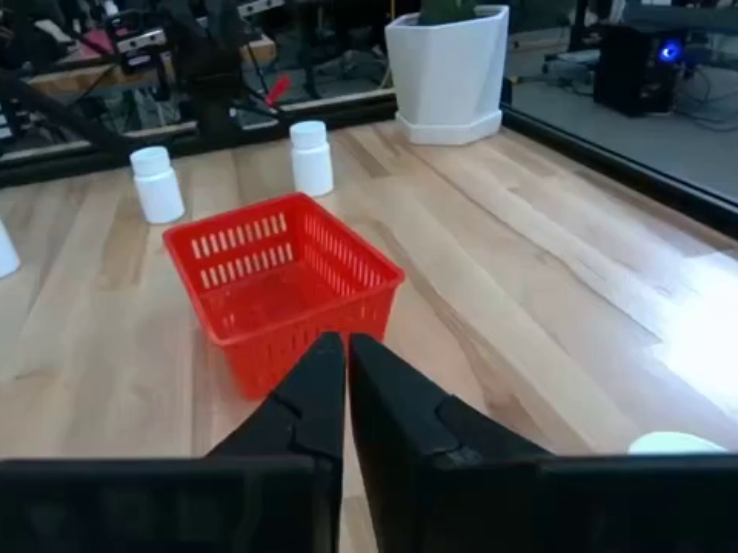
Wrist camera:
The off-center distance of the red basket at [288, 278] from the gripper centerline is 27 mm left.
The bottle at [154, 175] is located 433 mm from the end effector's fingertips.
The estimated depth of the red basket from the camera is 388 mm.
